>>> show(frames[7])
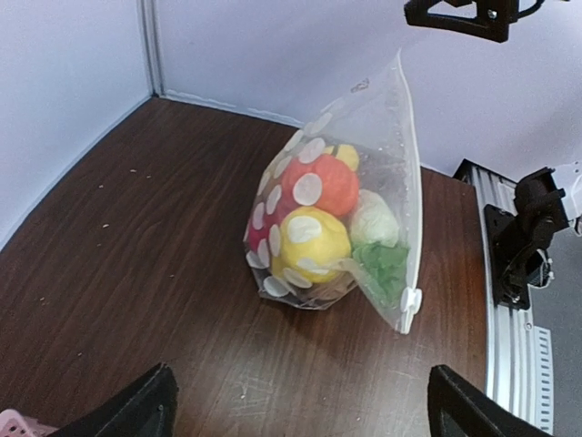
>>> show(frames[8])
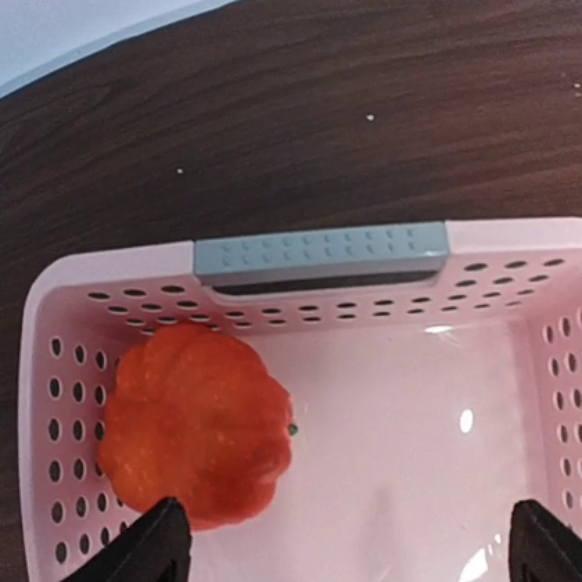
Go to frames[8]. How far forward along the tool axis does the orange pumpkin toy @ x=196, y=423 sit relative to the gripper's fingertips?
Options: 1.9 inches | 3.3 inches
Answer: 1.9 inches
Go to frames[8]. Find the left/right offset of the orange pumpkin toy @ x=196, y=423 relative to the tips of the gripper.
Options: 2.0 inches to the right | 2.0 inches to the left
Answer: 2.0 inches to the left
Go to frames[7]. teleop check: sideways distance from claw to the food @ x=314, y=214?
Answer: 0.4 inches to the right.
